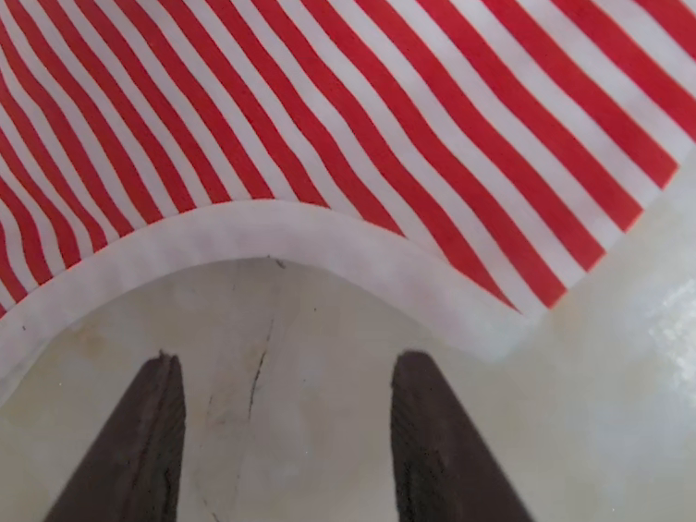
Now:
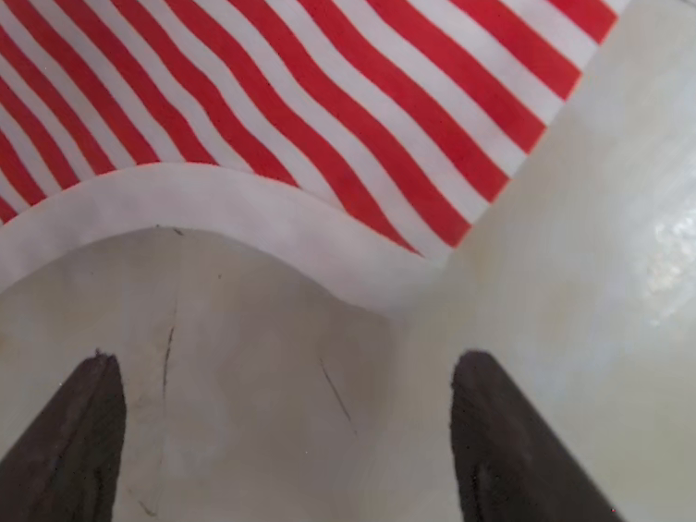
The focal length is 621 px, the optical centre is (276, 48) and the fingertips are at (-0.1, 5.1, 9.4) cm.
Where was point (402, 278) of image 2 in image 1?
[499, 330]
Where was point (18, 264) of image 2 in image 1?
[130, 276]
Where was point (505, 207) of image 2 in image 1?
[599, 277]
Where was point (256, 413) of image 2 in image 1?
[335, 440]
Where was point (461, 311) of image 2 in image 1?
[548, 369]
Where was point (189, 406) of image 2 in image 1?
[272, 427]
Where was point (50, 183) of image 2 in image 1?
[168, 206]
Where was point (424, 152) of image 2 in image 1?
[527, 220]
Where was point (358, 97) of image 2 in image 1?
[467, 163]
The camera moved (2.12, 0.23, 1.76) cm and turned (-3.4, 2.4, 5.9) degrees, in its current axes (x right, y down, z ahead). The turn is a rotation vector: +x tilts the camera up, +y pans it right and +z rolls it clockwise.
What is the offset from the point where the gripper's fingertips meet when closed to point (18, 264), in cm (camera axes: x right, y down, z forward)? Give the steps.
Same point in image 1: (130, 276)
Lens distortion: small
Corrected for the turn = (130, 276) rotated by (3.4, -2.4, -5.9) degrees = (128, 252)
Disparity in x = 128 - 18 = 110 px
Pixels from centre = 128 - 276 = -148 px
Depth = (focal length * move right - pixels from centre * move ahead) / disparity = (621 * 2.12 - (-148) * 1.76) / 110 = (1316.52 - (-260.48)) / 110 = 1577 / 110 = 14.3 cm
Right of the camera ≈ -6.0 cm
Down from the camera ≈ 4.7 cm
Offset = (right, down, depth) - fingertips = (-6.0, 4.7, 14.3) - (-0.1, 5.1, 9.4) = (-5.9, -0.4, 4.9) cm
Is that point where the fingertips would close? no
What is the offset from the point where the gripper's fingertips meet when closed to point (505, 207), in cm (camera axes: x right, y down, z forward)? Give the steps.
Same point in image 1: (599, 277)
Lens distortion: small
Corrected for the turn = (599, 277) rotated by (3.4, -2.4, -5.9) degrees = (580, 200)
Disparity in x = 580 - 505 = 75 px
Pixels from centre = 580 - 276 = 304 px
Depth = (focal length * move right - pixels from centre * move ahead) / disparity = (621 * 2.12 - 304 * 1.76) / 75 = (1316.52 - 535.04) / 75 = 781.48 / 75 = 10.4 cm
Right of the camera ≈ 3.9 cm
Down from the camera ≈ 2.5 cm
Offset = (right, down, depth) - fingertips = (3.9, 2.5, 10.4) - (-0.1, 5.1, 9.4) = (4.0, -2.6, 1.0) cm
Is that point where the fingertips would close? no
